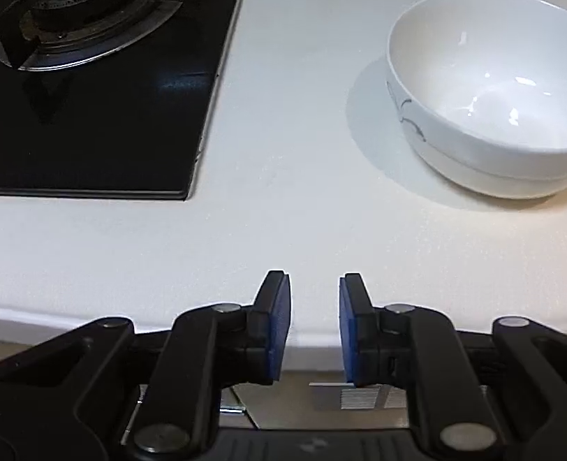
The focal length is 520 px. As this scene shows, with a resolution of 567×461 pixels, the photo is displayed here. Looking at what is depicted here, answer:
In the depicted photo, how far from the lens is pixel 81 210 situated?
12.57 inches

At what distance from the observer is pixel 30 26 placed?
398 mm

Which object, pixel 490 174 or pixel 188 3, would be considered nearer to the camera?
pixel 490 174

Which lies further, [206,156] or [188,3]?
[188,3]

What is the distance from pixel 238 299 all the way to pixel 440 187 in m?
0.14

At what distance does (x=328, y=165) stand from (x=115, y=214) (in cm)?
13.7

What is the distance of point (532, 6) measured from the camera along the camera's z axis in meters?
0.30

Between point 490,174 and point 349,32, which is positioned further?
point 349,32

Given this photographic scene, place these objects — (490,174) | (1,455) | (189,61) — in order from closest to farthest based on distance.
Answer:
1. (1,455)
2. (490,174)
3. (189,61)

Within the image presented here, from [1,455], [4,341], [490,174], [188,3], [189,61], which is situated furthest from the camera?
[188,3]

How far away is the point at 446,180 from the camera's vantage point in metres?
0.31

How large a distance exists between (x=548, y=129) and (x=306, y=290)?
0.20m

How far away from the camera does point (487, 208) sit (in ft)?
0.97

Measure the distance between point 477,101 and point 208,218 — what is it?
198 millimetres

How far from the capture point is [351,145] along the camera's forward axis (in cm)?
33.4

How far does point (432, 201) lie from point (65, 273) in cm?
22.3

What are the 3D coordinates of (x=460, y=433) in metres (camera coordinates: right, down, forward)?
(0.023, 0.027, 0.062)

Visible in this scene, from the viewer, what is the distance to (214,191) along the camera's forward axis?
0.32 m

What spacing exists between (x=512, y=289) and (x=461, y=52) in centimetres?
16.9

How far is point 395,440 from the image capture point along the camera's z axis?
63mm

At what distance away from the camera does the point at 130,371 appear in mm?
90

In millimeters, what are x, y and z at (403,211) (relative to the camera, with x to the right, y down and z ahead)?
(70, -11, 301)

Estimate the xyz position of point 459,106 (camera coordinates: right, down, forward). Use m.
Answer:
(0.119, -0.083, 0.335)
